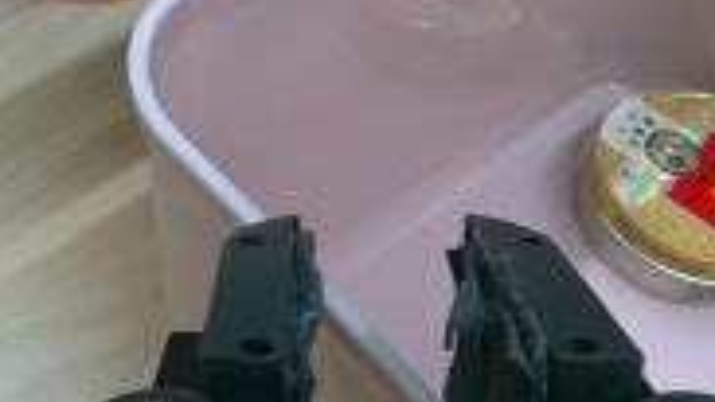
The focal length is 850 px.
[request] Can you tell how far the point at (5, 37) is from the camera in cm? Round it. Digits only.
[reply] 29
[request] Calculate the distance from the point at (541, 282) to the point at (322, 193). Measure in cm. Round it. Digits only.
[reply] 14
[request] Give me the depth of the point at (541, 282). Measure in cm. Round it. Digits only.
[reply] 9
